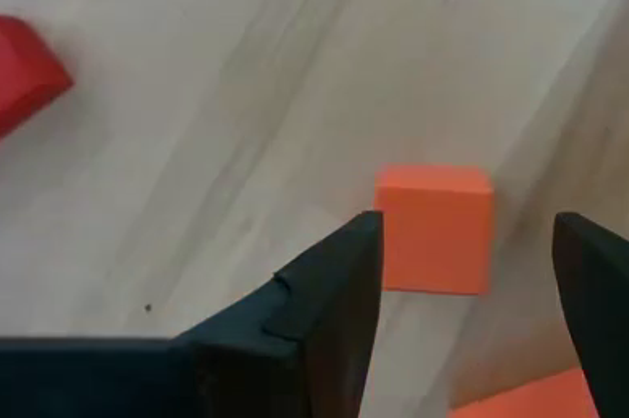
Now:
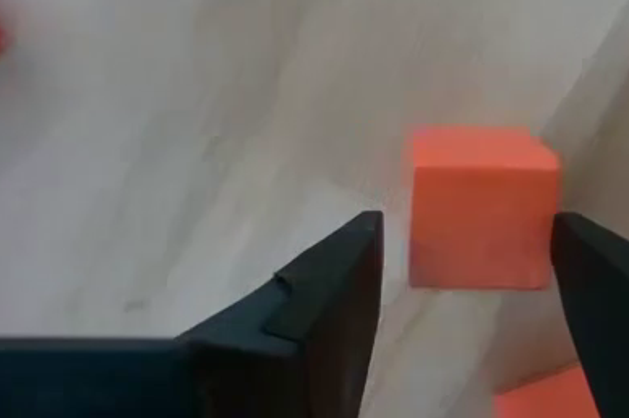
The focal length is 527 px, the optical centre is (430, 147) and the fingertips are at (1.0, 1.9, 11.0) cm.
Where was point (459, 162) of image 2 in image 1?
[417, 184]
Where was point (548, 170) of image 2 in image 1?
[489, 195]
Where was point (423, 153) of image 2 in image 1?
[392, 177]
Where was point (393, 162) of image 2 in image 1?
[363, 192]
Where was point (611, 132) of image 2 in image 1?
[553, 177]
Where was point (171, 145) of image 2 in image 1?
[188, 171]
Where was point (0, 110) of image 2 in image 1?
[58, 138]
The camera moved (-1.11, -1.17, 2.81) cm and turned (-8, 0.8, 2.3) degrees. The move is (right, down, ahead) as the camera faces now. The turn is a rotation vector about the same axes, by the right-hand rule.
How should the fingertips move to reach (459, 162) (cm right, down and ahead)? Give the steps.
In image 1: (417, 184)
Lens distortion: small
With the camera's turn undone = (417, 184) rotated by (8, -0.8, -2.3) degrees = (410, 111)
Parallax in y = 111 − 162 = -51 px
Pixels from centre = 111 − 147 = -36 px
Depth = (focal length × move down − pixels from centre × move ahead) ÷ parallax = (527 × (-1.17) − (-36) × 2.81) ÷ (-51) = (-616.59 − (-101.16)) ÷ (-51) = -515.43 ÷ (-51) = 10.1 cm
Right of the camera = (x − centre x) × depth ÷ focal length = (459 − 430) × 10.1 ÷ 527 = 0.6 cm
Down from the camera = (y − centre y) × depth ÷ focal length = (162 − 147) × 10.1 ÷ 527 = 0.3 cm
Offset = (right, down, depth) − fingertips = (0.6, 0.3, 10.1) − (1.0, 1.9, 11.0) = (-0.4, -1.6, -0.9) cm
Is that point where the fingertips would close? no
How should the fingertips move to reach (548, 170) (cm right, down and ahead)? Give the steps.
In image 1: (489, 195)
Lens distortion: small
With the camera's turn undone = (489, 195) rotated by (8, -0.8, -2.3) degrees = (482, 119)
Parallax in x = 482 − 548 = -66 px
Pixels from centre = 482 − 430 = 52 px
Depth = (focal length × move right − pixels from centre × move ahead) ÷ parallax = (527 × (-1.11) − 52 × 2.81) ÷ (-66) = (-584.97 − 146.12) ÷ (-66) = -731.09 ÷ (-66) = 11.1 cm
Right of the camera = (x − centre x) × depth ÷ focal length = (548 − 430) × 11.1 ÷ 527 = 2.5 cm
Down from the camera = (y − centre y) × depth ÷ focal length = (170 − 147) × 11.1 ÷ 527 = 0.5 cm
Offset = (right, down, depth) − fingertips = (2.5, 0.5, 11.1) − (1.0, 1.9, 11.0) = (1.5, -1.4, 0.1) cm
Is that point where the fingertips would close? maybe
